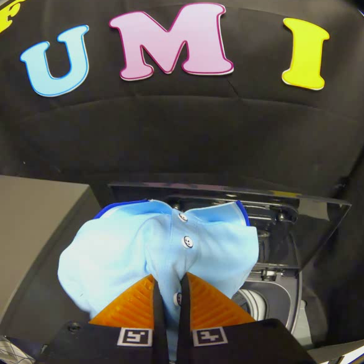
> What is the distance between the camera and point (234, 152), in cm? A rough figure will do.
Roughly 40 cm.
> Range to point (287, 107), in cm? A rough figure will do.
Roughly 31 cm from the viewpoint.
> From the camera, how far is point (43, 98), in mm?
I'd say 350 mm.
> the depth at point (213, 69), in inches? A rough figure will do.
Somewhere near 11 in.
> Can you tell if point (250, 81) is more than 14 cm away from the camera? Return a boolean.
True
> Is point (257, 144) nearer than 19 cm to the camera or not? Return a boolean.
False
